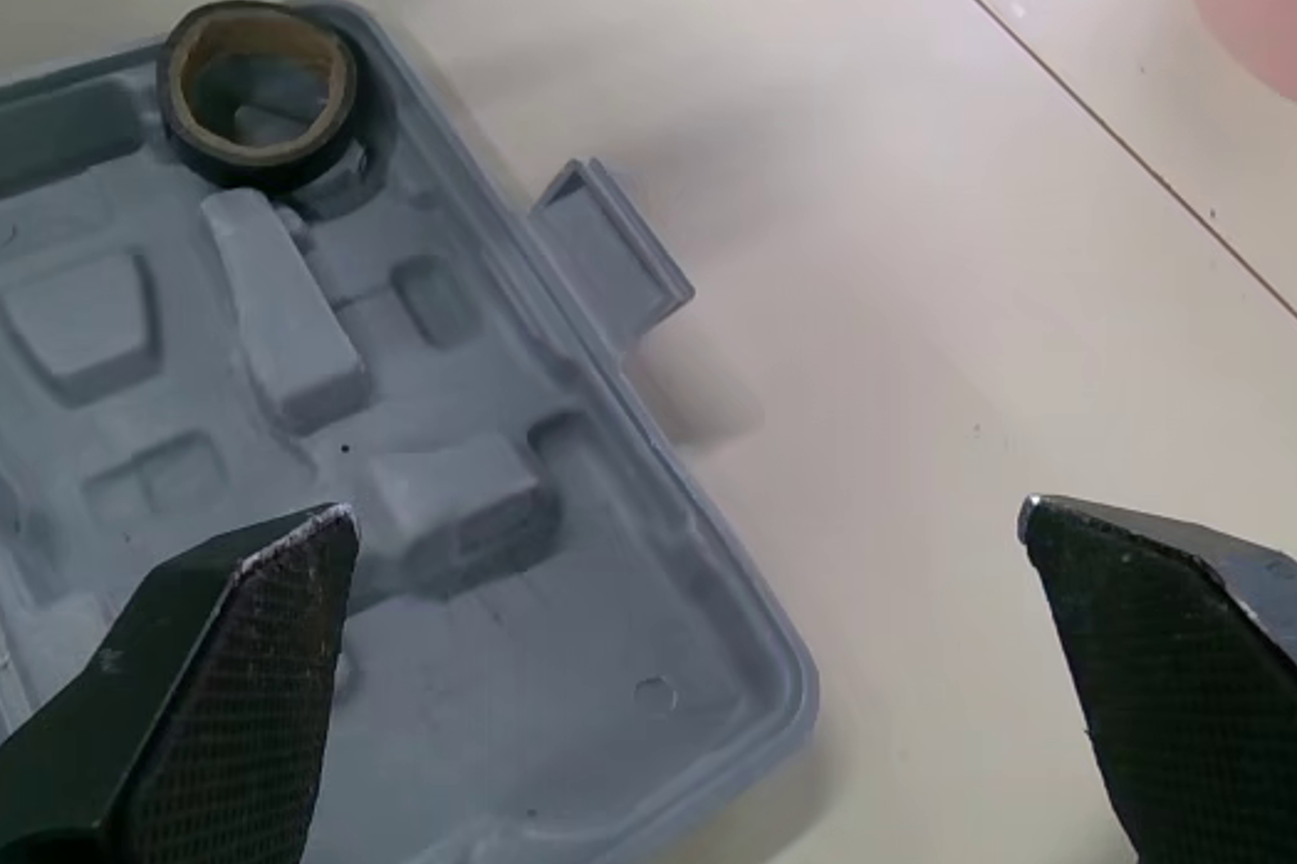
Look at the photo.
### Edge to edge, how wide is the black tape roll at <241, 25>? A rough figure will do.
4 centimeters, roughly.

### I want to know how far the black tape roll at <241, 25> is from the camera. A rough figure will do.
I'd estimate 22 centimeters.

